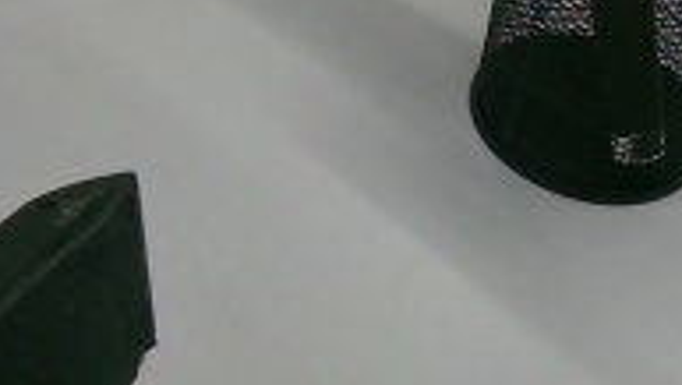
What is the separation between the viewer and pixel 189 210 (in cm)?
22.7

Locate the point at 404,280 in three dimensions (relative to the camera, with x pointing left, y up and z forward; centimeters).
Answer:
(-1.8, -2.4, 21.3)

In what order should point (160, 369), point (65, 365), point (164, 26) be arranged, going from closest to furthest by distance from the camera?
point (65, 365)
point (160, 369)
point (164, 26)

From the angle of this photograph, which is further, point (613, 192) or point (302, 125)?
point (302, 125)

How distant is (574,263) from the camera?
219 millimetres

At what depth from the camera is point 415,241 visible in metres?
0.22

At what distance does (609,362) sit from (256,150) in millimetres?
122

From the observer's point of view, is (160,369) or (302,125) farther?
(302,125)

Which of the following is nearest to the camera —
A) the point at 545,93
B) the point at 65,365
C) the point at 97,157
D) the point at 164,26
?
the point at 65,365

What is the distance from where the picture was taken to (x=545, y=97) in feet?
0.71

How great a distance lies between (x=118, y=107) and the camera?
0.833 ft

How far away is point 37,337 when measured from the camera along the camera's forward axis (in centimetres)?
7.0

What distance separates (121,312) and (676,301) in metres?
0.17

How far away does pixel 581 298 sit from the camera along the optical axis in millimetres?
210

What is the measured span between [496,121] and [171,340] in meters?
0.12

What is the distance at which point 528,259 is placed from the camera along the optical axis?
0.720ft

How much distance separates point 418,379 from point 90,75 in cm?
15.1

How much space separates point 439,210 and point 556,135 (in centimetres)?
4.1

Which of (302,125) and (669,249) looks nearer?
(669,249)

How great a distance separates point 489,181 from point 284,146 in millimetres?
66

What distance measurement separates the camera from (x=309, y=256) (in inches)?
8.56

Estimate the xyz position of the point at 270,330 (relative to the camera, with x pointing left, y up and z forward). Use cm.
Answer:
(1.7, -3.5, 20.1)

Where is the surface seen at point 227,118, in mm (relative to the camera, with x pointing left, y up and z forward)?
(36, 24, 253)
